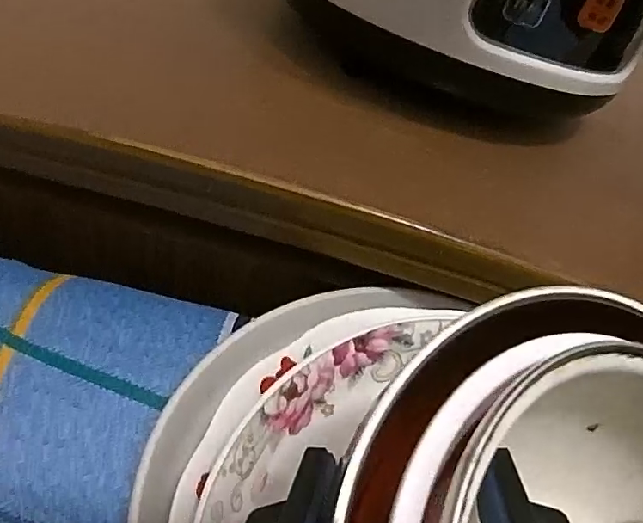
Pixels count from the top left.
What's the straight distance from point [51, 73] over to point [456, 39] (cm)?
=> 17.7 cm
How far is point [591, 83] to point [214, 240] (cm)?
=> approx 18.5 cm
Need to know if point [517, 326] is further from the camera than point [214, 240].
=> no
